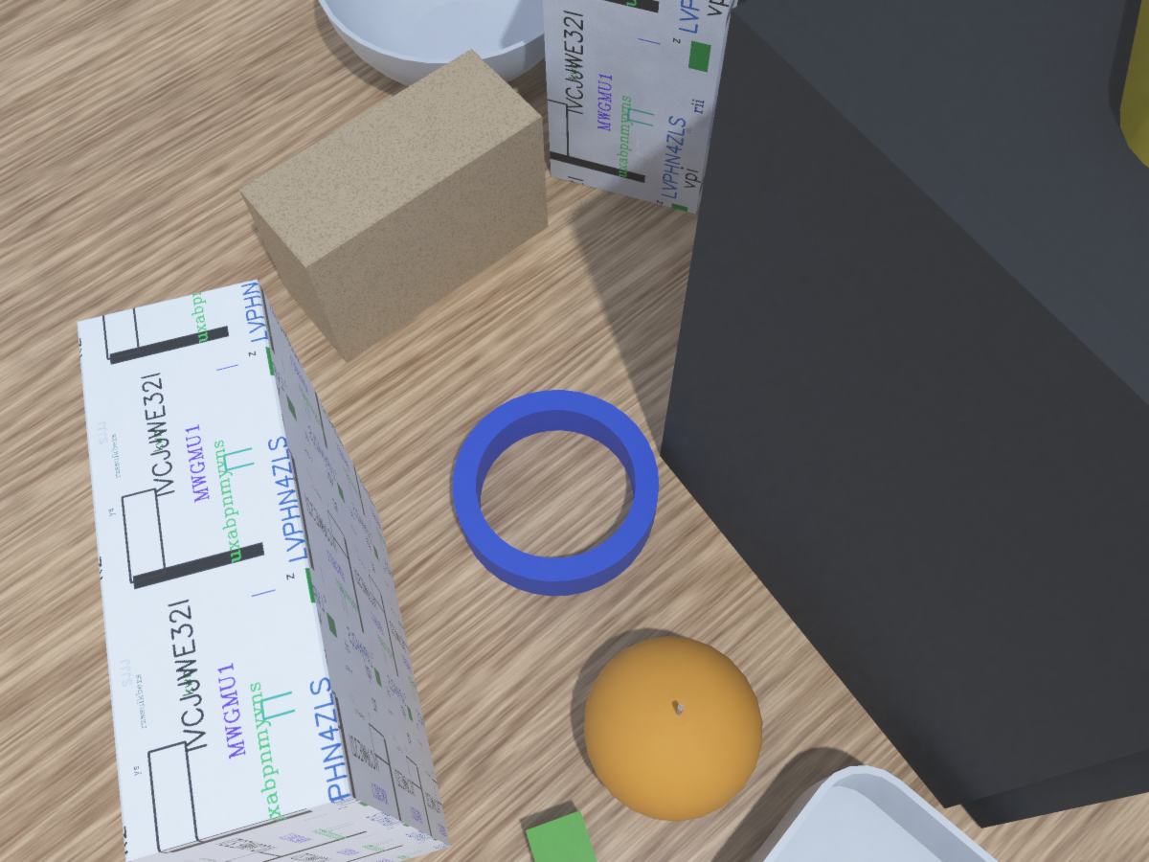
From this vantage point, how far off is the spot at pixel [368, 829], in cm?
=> 32.2 cm
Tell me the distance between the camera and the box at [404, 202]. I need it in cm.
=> 48.0 cm
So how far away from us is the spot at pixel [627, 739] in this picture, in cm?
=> 40.4 cm
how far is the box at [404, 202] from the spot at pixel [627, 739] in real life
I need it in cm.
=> 25.9 cm
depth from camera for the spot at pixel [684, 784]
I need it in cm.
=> 39.9 cm
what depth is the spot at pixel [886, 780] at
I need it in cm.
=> 41.0 cm
